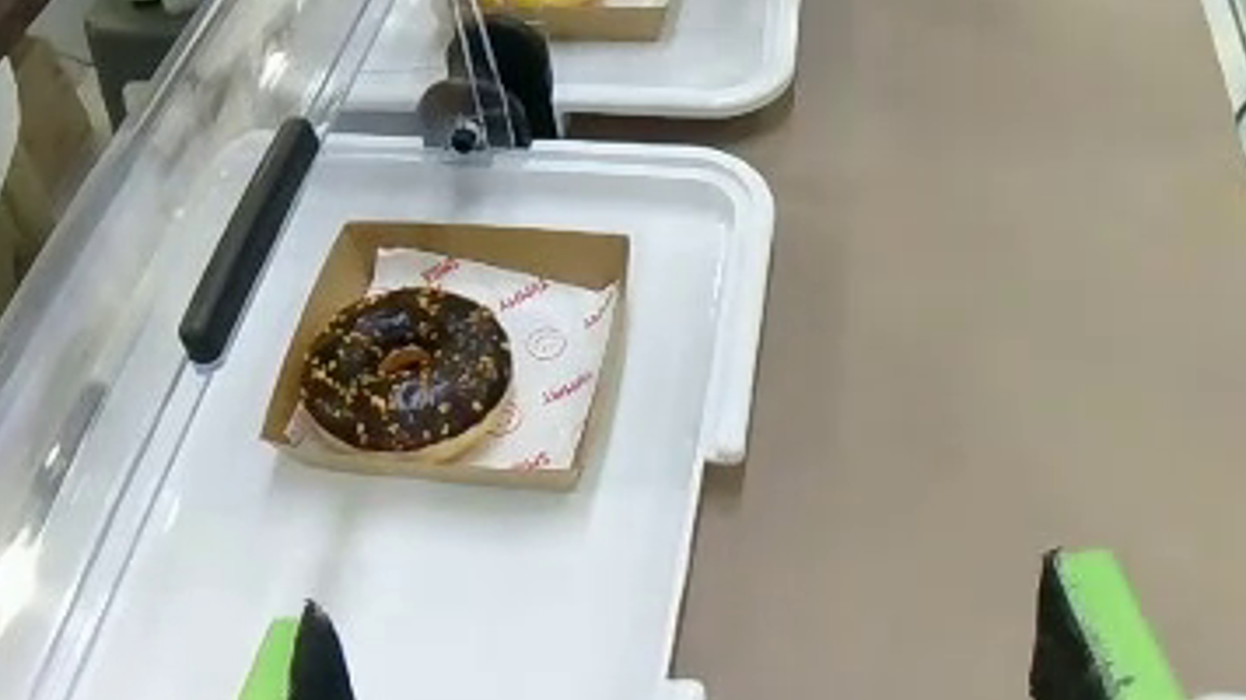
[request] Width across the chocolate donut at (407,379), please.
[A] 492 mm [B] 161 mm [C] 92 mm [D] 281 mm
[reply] C
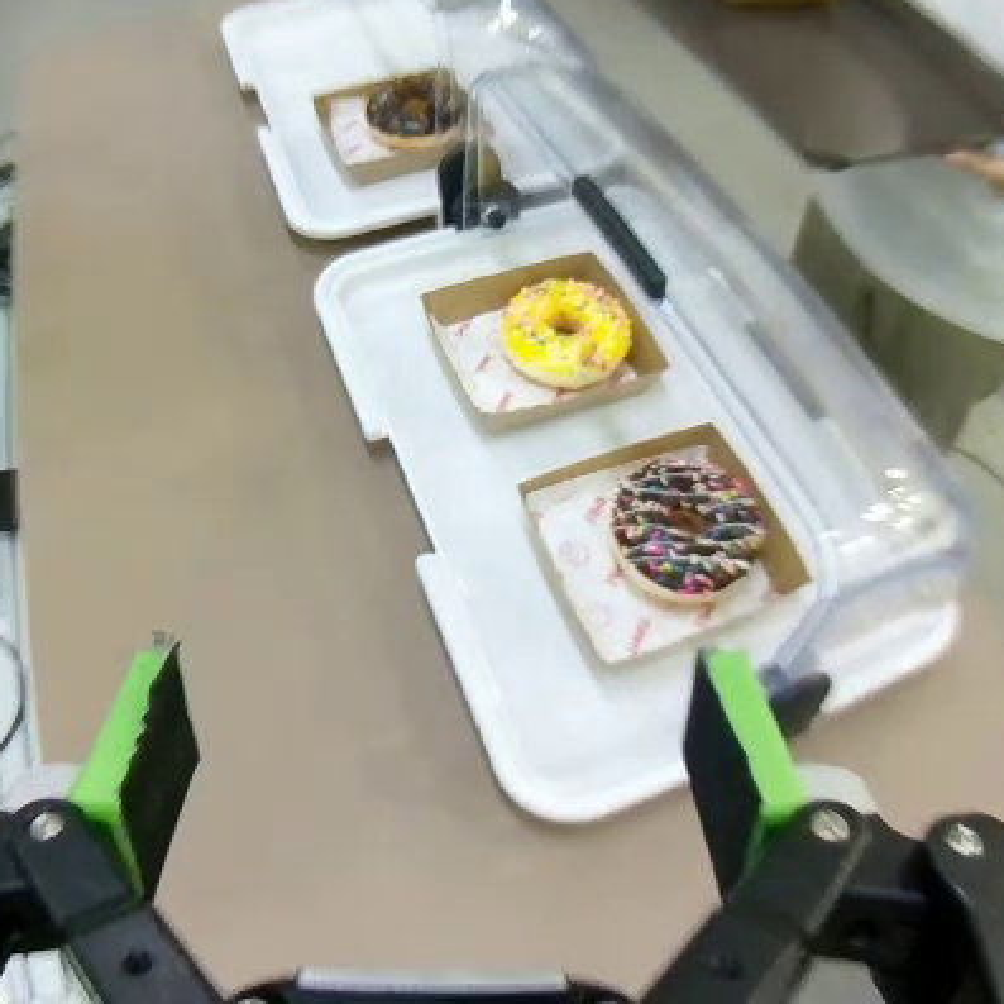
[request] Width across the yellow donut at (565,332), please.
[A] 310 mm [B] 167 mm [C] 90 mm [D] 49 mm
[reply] C
